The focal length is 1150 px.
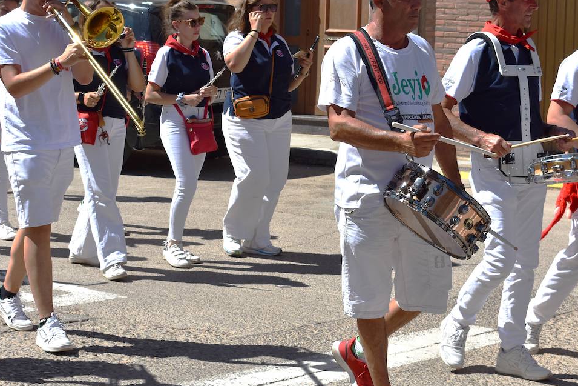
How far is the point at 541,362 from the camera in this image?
5995mm

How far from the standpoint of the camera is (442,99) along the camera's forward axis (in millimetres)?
5169

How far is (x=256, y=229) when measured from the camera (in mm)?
8664

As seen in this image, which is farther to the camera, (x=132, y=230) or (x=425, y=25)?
(x=425, y=25)

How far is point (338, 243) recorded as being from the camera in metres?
9.05

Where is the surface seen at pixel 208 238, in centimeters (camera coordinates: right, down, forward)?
(-65, 36, 927)

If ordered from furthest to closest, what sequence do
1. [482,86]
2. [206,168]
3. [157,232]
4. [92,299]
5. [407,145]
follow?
[206,168], [157,232], [92,299], [482,86], [407,145]

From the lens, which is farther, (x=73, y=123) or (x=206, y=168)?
(x=206, y=168)

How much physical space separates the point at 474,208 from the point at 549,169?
0.75 meters

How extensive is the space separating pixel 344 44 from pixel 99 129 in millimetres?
3307

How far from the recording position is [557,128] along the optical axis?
18.8 ft

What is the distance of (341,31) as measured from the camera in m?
15.5

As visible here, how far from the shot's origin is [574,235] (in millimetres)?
6000

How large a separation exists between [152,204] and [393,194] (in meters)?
6.37

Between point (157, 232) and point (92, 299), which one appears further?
point (157, 232)

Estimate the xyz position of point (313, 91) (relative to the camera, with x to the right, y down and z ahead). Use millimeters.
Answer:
(339, -1415, 16063)

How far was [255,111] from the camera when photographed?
8190 millimetres

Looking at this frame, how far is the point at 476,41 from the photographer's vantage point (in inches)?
220

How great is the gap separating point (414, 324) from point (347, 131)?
212 cm

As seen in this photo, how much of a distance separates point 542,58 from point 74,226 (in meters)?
7.20

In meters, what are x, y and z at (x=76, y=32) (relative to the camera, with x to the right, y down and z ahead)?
(-1.07, -0.81, 5.84)

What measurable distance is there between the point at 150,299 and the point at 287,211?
358 centimetres

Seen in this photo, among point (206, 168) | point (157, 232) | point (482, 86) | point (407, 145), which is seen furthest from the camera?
point (206, 168)
